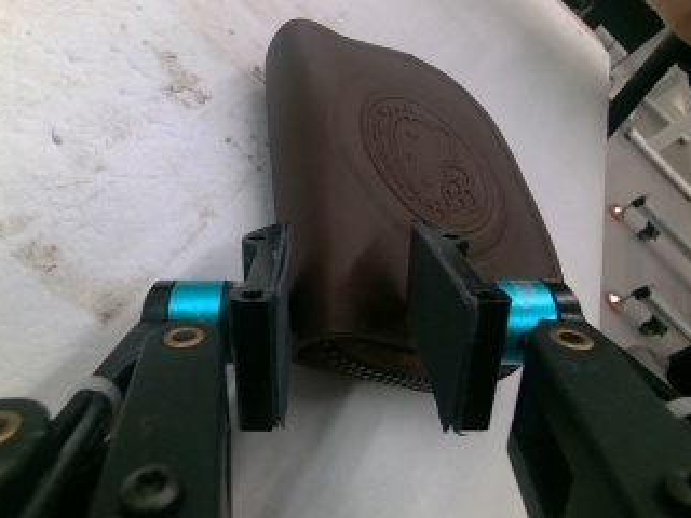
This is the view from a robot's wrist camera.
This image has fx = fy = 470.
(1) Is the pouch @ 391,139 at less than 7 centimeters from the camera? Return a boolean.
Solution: False
